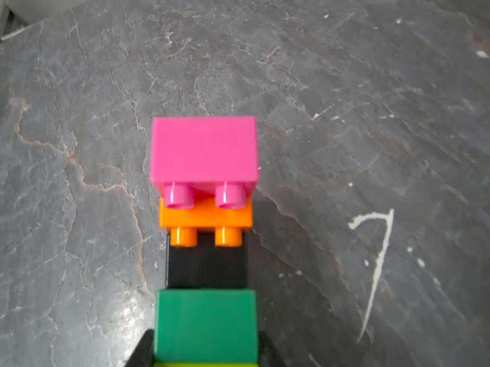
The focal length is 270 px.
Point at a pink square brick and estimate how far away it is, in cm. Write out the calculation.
Pixel: (204, 153)
Endpoints: (150, 164), (257, 162)
Size in pixels = √((257 - 150)² + (164 - 162)²) = 107 px
Physical size ≈ 3.2 cm
Depth = focal length · physical size / size in pixels = 270 · 3.2 / 107 = 8.1 cm
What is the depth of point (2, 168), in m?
0.241
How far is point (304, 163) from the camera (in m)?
0.173
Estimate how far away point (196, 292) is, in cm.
8.4
